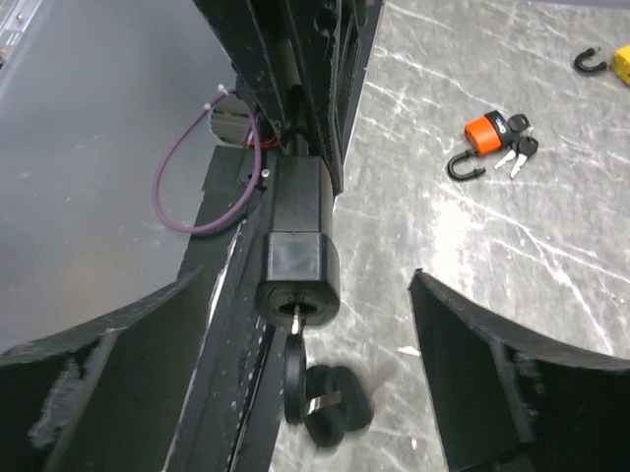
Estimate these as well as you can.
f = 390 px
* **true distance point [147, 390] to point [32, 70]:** 0.680 metres.
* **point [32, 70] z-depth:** 0.577 metres.
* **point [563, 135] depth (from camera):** 0.469 metres.
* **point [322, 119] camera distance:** 0.158 metres.
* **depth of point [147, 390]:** 0.100 metres.
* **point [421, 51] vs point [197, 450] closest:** Point [197, 450].
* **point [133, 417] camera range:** 0.093 metres.
